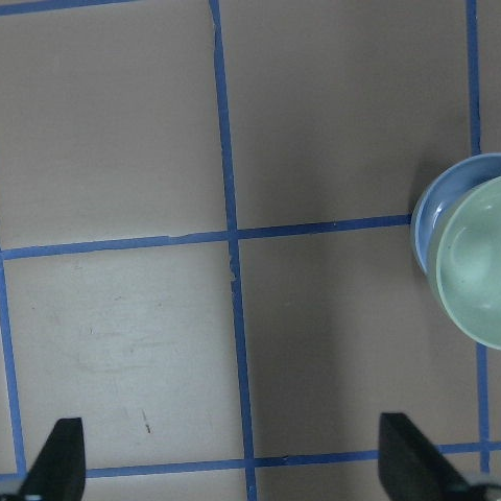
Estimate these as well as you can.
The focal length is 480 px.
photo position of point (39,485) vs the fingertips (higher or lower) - lower
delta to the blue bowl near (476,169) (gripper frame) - right 0.240 metres / up 0.100 metres / forward 0.285 metres
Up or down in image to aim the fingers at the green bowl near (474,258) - up
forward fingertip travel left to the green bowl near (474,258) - 0.309 metres
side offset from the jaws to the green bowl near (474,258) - right 0.257 metres
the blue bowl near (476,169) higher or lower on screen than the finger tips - higher
